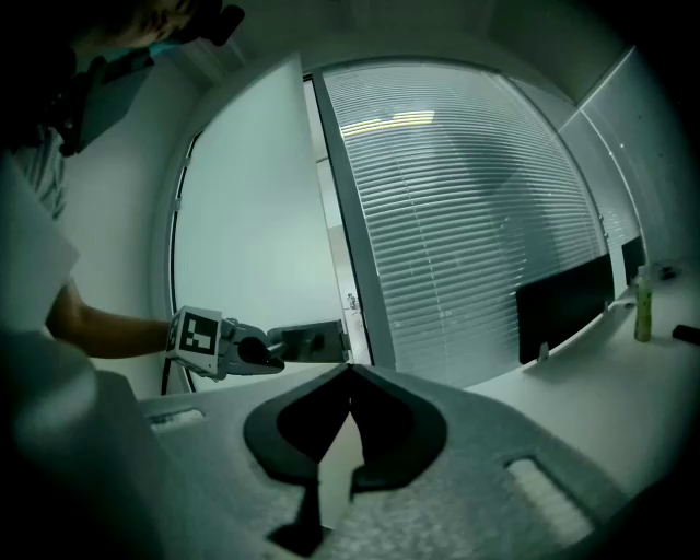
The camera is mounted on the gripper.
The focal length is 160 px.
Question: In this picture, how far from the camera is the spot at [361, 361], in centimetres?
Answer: 44.1 cm

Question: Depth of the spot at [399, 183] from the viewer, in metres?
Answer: 0.449 m

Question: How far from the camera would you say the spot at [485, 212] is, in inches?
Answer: 16.0 in

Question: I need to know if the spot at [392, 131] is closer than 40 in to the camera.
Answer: yep

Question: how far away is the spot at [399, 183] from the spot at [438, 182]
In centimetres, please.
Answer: 12.2 cm

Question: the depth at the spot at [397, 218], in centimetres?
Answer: 44.5 cm

